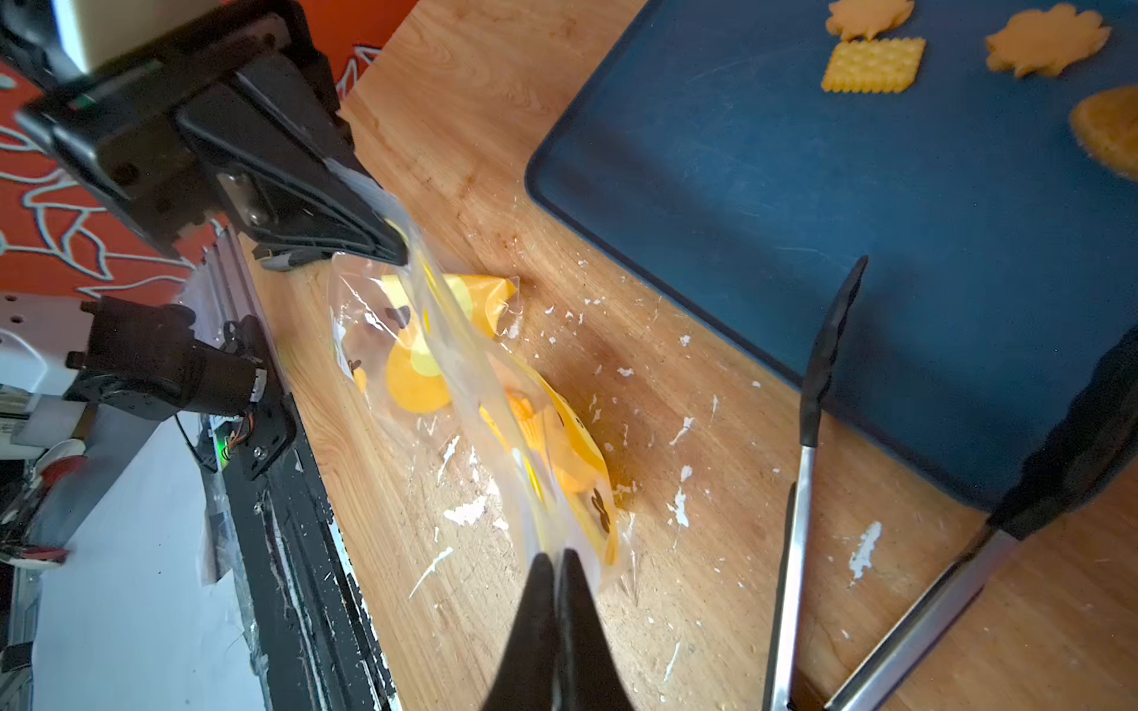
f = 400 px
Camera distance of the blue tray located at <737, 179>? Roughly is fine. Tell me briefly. Maybe 28 centimeters.
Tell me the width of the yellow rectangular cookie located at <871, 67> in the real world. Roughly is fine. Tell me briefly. Probably around 3 centimeters.
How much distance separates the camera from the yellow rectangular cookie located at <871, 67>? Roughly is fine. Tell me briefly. 25 centimeters or so.
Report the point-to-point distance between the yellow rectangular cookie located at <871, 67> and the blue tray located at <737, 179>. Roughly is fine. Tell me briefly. Close to 10 centimeters.
